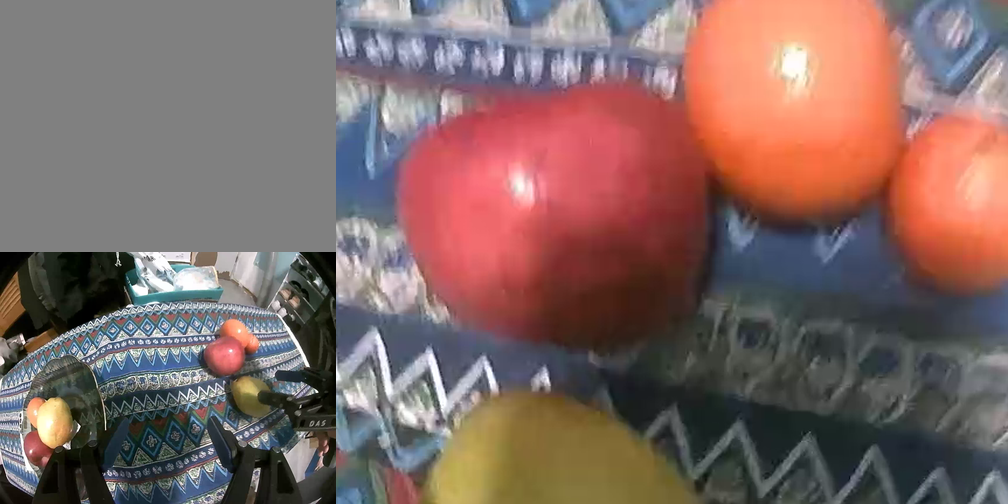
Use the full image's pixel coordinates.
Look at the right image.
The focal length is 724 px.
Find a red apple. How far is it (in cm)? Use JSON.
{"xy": [557, 214], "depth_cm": 14.1}
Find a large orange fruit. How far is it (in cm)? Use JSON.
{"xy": [790, 85], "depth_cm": 15.1}
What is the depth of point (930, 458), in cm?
17.4
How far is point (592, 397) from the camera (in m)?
0.193
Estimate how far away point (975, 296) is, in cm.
18.5
